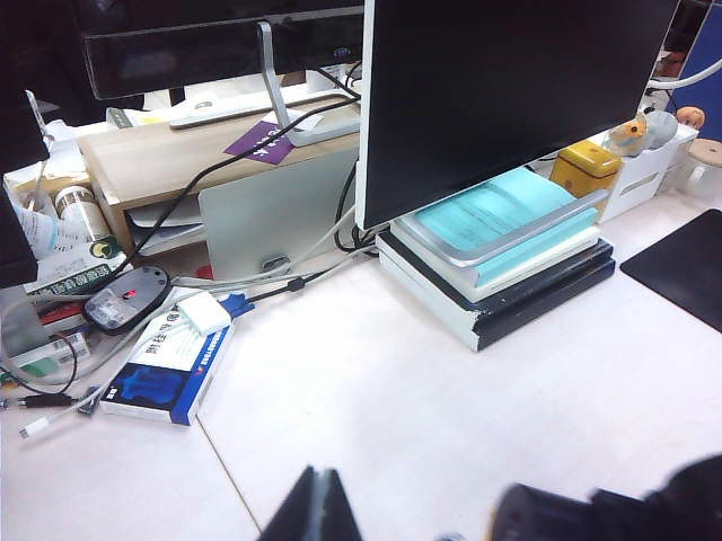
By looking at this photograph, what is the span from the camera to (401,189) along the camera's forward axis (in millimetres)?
537

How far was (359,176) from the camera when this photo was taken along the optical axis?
504 mm

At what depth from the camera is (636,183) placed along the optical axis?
890 mm

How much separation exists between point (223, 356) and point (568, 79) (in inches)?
20.97

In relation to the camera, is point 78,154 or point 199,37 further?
point 78,154

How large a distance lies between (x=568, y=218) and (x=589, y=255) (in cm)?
6.8

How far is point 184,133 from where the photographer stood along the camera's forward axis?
784 mm

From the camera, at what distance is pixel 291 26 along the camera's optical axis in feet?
2.548

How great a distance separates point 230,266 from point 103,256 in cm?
15.6

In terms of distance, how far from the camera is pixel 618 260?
2.710 feet

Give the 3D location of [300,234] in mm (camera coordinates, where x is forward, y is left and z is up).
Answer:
(749, 103, 54)

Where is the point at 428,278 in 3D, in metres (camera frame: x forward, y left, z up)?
(0.687, -0.077, -0.010)

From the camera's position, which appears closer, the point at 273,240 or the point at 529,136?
the point at 529,136

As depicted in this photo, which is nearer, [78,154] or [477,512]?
[477,512]

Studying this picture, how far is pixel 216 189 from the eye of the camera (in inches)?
24.36

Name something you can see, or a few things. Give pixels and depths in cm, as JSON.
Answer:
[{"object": "monitor", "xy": [509, 90], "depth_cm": 55.5}, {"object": "white-and-blue box", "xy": [170, 365], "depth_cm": 58.5}]

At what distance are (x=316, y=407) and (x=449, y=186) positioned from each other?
29.4 centimetres

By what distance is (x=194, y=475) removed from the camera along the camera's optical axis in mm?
513
